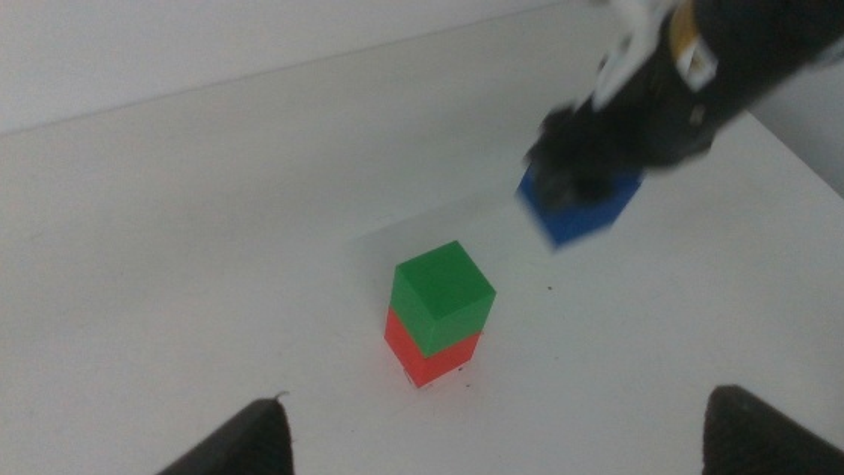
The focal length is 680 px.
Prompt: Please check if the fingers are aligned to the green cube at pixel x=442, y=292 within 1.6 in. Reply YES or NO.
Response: NO

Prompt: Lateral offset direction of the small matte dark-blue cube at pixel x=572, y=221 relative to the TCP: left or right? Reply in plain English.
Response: From the hand's current position, the small matte dark-blue cube at pixel x=572, y=221 is to the right.

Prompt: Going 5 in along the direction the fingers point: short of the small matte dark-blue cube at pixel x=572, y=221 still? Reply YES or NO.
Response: YES

